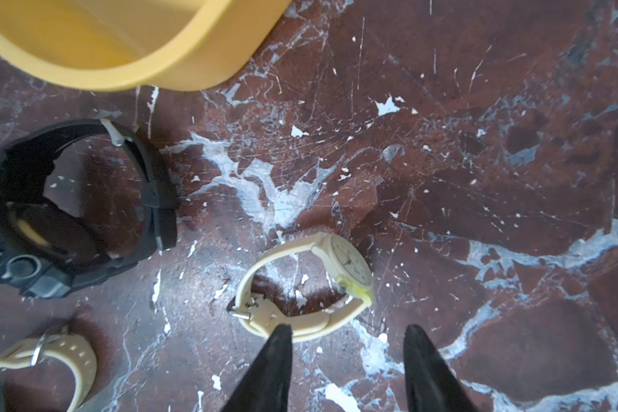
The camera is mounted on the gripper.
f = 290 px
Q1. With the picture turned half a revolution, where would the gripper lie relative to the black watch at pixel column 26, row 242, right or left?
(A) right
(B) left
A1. B

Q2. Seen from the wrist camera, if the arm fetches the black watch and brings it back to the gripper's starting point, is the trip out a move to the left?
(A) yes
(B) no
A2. A

